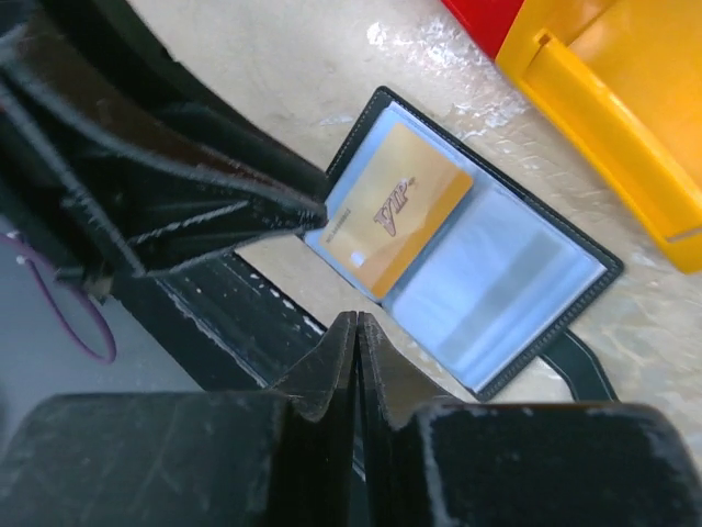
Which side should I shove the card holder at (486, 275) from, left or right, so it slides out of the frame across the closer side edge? Left
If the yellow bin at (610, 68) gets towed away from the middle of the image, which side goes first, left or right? Right
